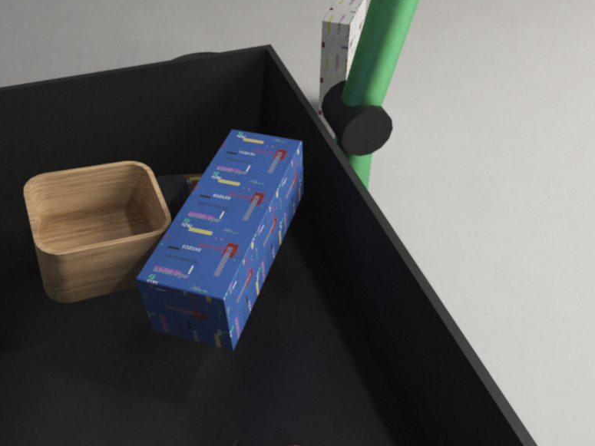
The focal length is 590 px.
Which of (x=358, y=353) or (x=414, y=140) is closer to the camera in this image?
(x=358, y=353)

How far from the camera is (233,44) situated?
107.1 cm

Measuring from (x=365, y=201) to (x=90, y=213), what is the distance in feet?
0.856

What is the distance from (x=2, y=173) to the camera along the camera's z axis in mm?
709

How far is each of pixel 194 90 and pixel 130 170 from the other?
0.215 metres

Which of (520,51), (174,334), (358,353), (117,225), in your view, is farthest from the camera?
(520,51)

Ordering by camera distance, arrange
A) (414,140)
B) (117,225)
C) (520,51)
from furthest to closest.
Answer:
(520,51), (414,140), (117,225)

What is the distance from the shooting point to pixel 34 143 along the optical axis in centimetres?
69.6

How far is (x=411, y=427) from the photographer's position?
1.777 ft

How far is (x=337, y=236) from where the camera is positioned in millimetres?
620

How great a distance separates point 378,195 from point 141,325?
0.346 m

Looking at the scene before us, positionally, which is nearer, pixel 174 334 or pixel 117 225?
pixel 174 334

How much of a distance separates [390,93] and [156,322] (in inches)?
24.55

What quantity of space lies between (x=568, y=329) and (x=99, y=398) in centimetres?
48.7

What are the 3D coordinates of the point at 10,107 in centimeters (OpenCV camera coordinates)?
(-32.0, -12.9, 65.7)

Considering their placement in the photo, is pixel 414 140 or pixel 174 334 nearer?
pixel 174 334

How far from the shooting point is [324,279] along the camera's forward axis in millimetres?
672

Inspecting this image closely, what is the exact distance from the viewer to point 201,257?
0.455 meters

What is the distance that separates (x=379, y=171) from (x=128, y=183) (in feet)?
1.250

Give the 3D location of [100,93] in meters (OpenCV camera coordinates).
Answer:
(-0.229, -0.150, 0.682)

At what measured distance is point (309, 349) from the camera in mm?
605

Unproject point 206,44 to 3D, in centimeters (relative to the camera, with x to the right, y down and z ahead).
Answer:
(-16.7, -32.6, 107.2)

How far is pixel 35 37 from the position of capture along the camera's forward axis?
108.5 centimetres
